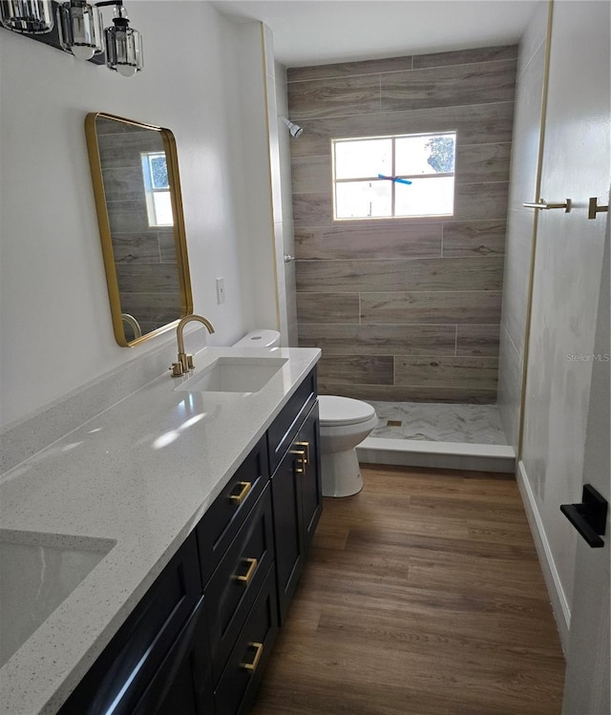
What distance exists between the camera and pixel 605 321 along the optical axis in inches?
36.7

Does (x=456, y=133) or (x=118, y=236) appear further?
(x=456, y=133)

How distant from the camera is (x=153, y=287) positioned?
6.60 feet

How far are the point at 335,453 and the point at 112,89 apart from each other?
192 centimetres

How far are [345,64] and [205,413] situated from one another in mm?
2913

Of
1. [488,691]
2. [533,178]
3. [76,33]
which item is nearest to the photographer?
[76,33]

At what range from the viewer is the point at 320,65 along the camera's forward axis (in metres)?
3.62

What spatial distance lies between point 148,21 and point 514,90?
7.86ft

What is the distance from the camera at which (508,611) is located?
6.71ft

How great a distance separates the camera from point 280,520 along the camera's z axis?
1814 millimetres

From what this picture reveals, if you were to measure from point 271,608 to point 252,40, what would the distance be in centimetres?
269

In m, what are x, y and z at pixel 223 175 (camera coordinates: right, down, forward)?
(-0.41, -0.91, 2.73)

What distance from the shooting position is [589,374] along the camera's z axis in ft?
5.38

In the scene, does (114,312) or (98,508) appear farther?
(114,312)

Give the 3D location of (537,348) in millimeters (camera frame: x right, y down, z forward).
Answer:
(1070, -40, 2516)

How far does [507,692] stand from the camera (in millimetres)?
1714

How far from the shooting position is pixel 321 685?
1.77m

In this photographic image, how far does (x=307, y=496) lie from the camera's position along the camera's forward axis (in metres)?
2.23

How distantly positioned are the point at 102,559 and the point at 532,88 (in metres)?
2.97

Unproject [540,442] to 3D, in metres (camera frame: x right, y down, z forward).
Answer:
(1.04, 0.37, 2.40)

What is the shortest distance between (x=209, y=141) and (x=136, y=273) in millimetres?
985

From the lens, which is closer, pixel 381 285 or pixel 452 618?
pixel 452 618

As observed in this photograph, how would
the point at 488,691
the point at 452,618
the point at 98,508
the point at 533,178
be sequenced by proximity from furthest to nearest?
1. the point at 533,178
2. the point at 452,618
3. the point at 488,691
4. the point at 98,508
